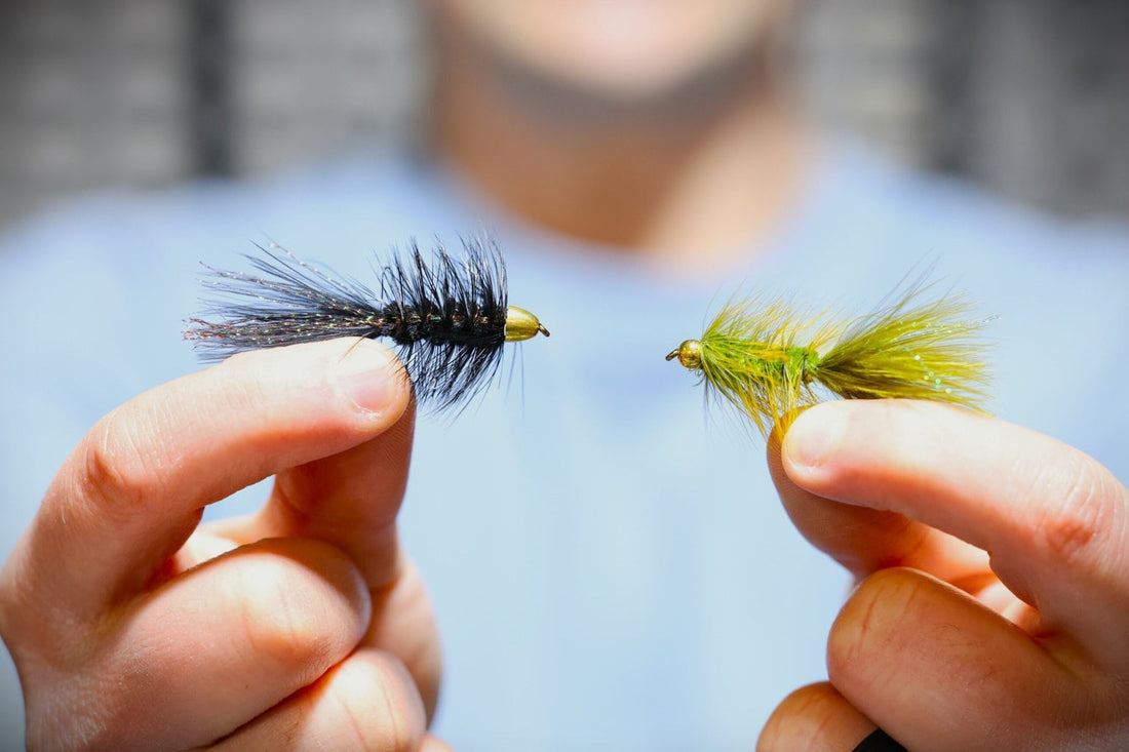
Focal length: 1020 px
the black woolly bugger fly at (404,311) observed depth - 18.1 cm.
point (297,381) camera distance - 14.9 cm.
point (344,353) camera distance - 15.3 cm.
